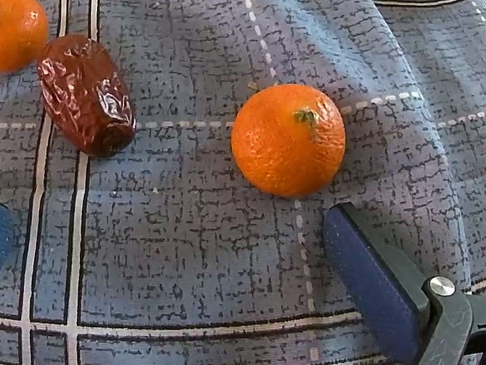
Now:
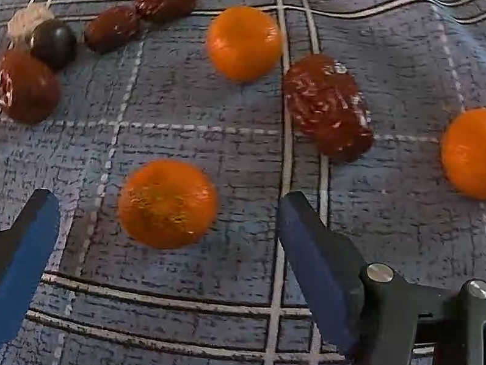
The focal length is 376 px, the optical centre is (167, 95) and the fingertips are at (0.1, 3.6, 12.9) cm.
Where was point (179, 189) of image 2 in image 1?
out of view
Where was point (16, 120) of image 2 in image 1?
out of view
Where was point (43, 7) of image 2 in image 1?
out of view
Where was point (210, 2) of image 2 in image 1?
out of view
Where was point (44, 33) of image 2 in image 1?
out of view
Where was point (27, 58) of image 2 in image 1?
out of view
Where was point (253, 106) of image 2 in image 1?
[15, 98]
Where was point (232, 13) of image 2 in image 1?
out of view
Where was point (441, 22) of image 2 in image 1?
out of view
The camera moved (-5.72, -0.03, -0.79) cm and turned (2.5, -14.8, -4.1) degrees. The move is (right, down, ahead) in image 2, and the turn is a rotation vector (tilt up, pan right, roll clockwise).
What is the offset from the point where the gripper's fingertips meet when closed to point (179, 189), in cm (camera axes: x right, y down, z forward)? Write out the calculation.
In image 1: out of view, so can't triangulate
Estimated depth ≈ 11.4 cm
Right of the camera = (x − centre x) × depth ÷ focal length = (179 − 167) × 11.4 ÷ 376 = 0.4 cm
Down from the camera = (y − centre y) × depth ÷ focal length = (189 − 95) × 11.4 ÷ 376 = 2.9 cm
Offset = (right, down, depth) − fingertips = (0.4, 2.9, 11.4) − (0.1, 3.6, 12.9) = (0.3, -0.7, -1.5) cm
Between the fingers? maybe
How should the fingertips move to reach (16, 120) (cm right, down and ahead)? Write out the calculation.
In image 1: out of view, so can't triangulate
Estimated depth ≈ 15.7 cm
Right of the camera ≈ -6.7 cm
Down from the camera ≈ 1.1 cm
Offset = (right, down, depth) − fingertips = (-6.7, 1.1, 15.7) − (0.1, 3.6, 12.9) = (-6.8, -2.5, 2.8) cm
Between the fingers? no
